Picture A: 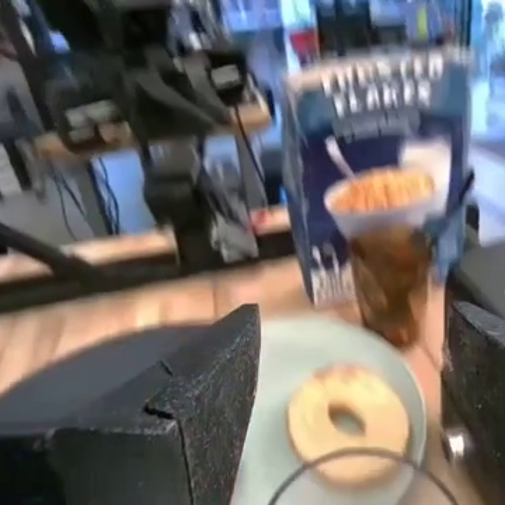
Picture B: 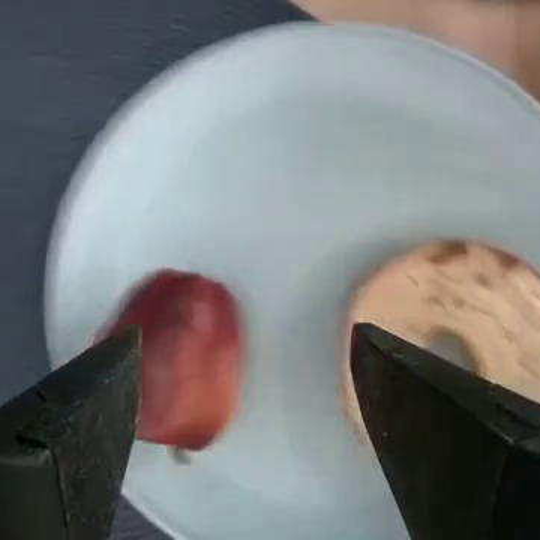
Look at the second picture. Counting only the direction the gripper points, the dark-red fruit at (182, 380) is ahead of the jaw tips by 7 cm.
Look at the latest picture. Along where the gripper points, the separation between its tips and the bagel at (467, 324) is 9 cm.
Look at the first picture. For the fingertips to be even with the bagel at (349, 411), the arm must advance 22 cm.
